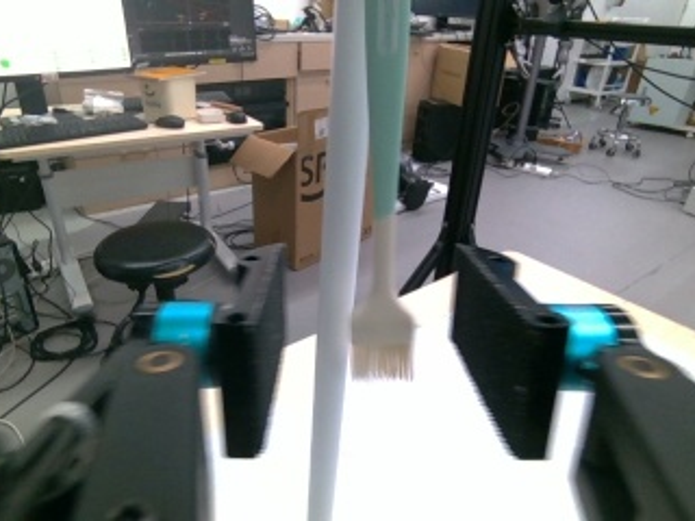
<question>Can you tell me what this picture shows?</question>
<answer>A robot gripper's two dark jaws face a pale pole and a green-handled brush above a white surface, in a cluttered lab or workshop.</answer>
<question>Give me the depth of the surface at (428,363). [centimeters] Number only.</question>
<answer>58.4</answer>
<question>How much distance lies between the stand located at (339,261) and the surface at (537,439), point to point (centimeters)? Number only.</question>
<answer>15.5</answer>
<question>Is the stand located at (339,261) more distant from the camera than 10 cm? Write 1 for yes and 0 for no.</question>
<answer>1</answer>
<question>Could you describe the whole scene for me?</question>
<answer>In front, a gripper with black jaws and bright blue parts is open around the view of a pale vertical pole and a brush with a green handle and white bristles. Behind them is a room with a grey floor, a desk with monitors and a keyboard, a round black stool and an open cardboard box. Cables and other equipment are scattered around the floor.</answer>
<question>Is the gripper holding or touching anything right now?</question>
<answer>It doesn't appear to be holding anything.</answer>
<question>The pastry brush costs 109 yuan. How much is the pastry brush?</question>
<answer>The pastry brush costs 109 yuan.</answer>
<question>is the surface at (537,439) behind the surface at (118,22) depth-wise
Write 1 for yes and 0 for no.</question>
<answer>0</answer>
